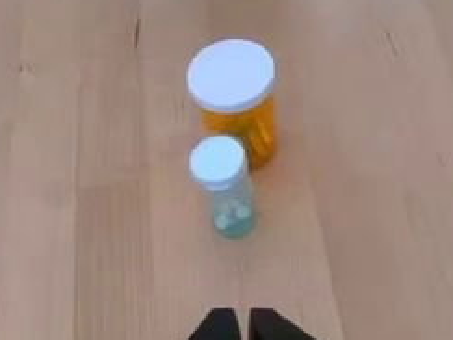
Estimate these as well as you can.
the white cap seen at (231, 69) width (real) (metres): 0.044
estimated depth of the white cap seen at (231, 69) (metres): 0.308
